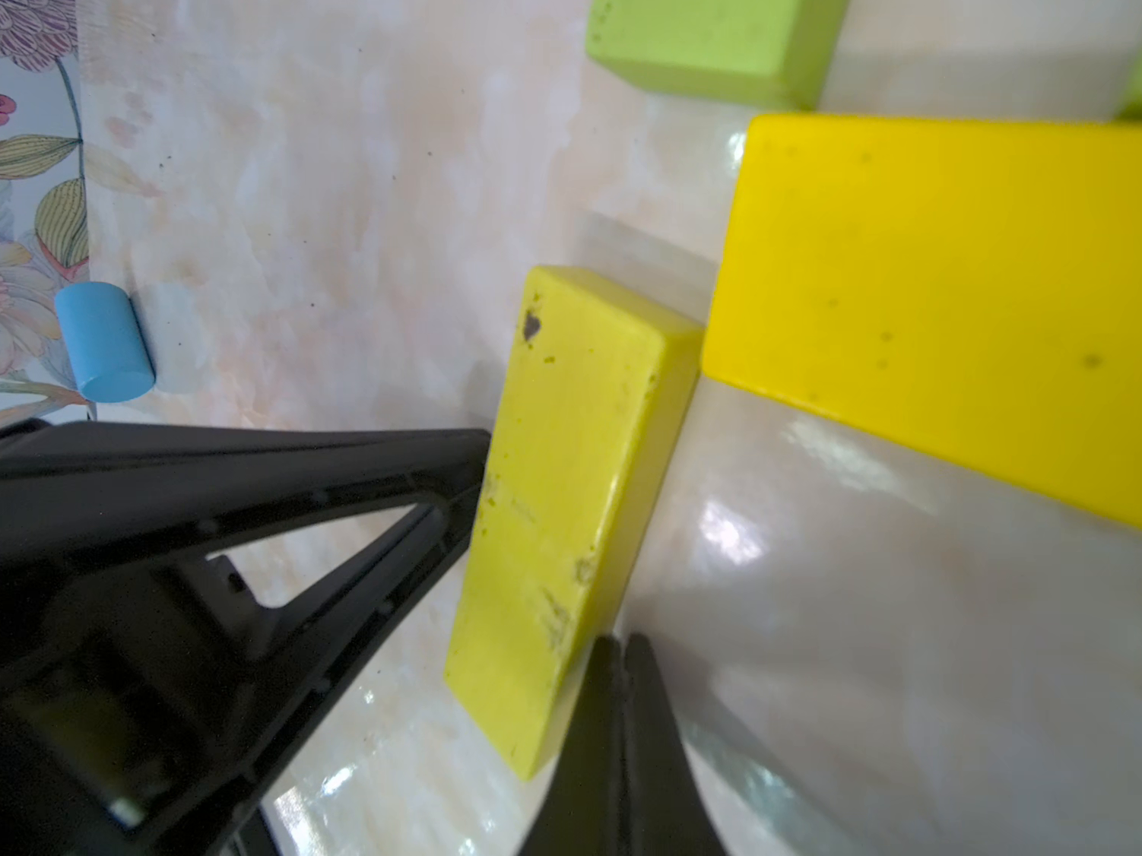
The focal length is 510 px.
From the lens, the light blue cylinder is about 265 mm away.
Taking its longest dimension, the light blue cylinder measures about 63 mm.
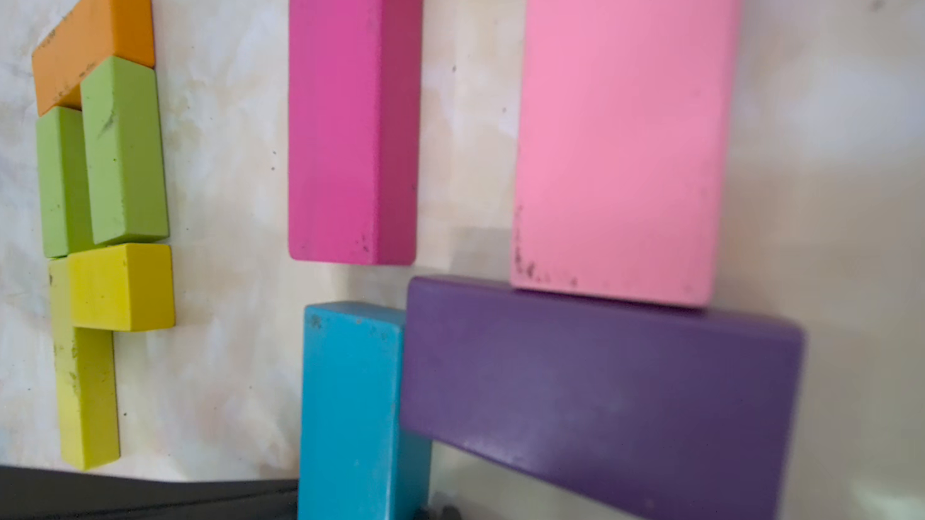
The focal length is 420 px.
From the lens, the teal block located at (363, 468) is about 88 mm away.
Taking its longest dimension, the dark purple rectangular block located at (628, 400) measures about 59 mm.
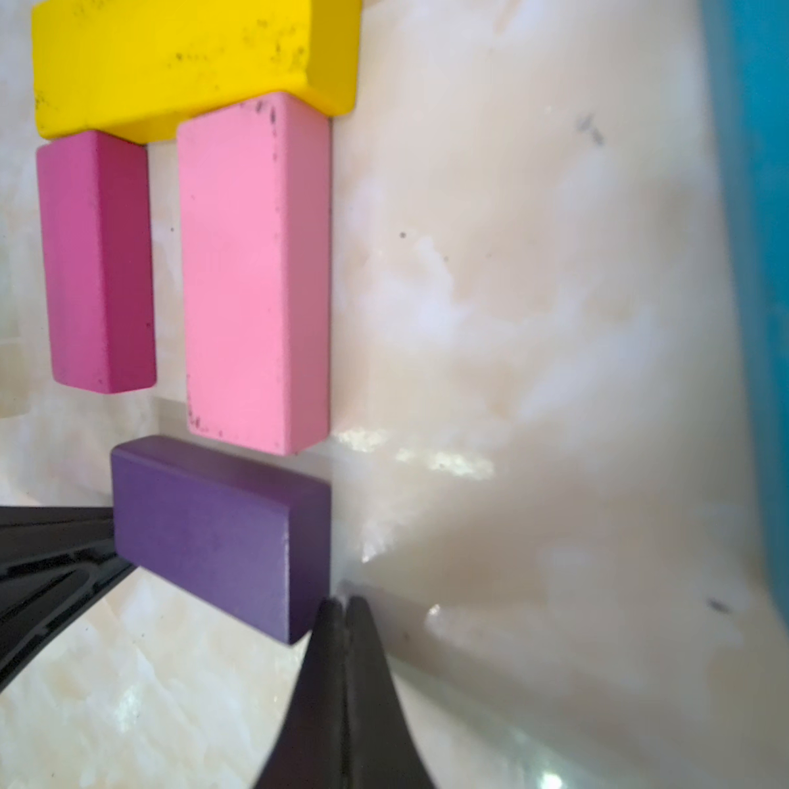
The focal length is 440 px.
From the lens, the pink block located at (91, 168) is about 107 mm away.
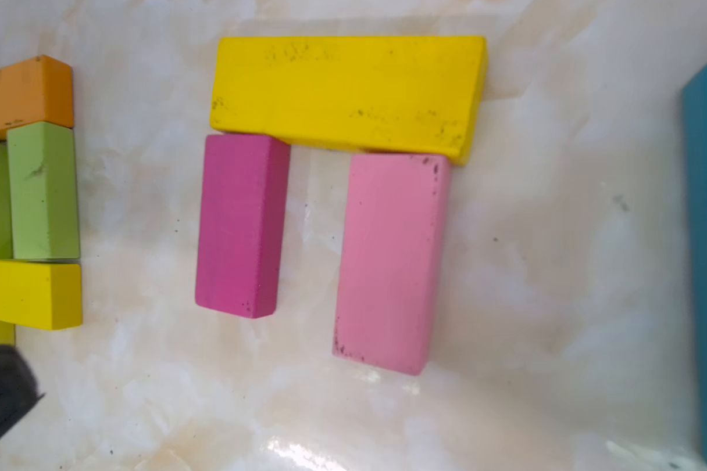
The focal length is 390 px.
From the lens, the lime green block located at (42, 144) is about 183 mm away.
